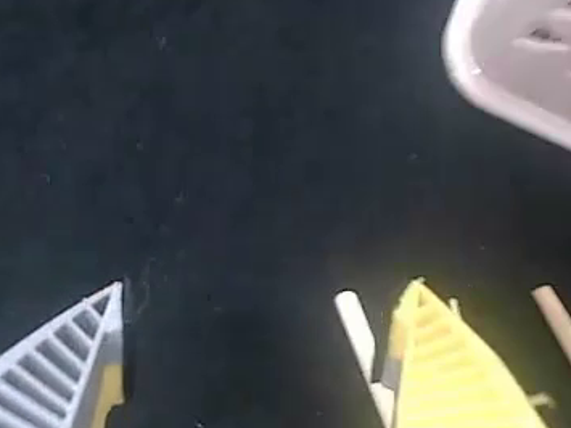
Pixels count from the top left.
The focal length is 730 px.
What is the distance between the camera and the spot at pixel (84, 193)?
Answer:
Depth: 18.1 centimetres.
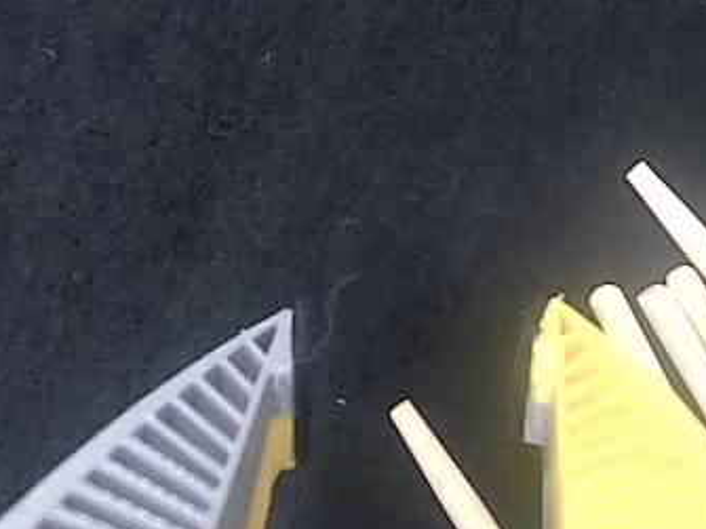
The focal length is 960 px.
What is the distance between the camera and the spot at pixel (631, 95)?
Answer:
Depth: 15.8 centimetres.
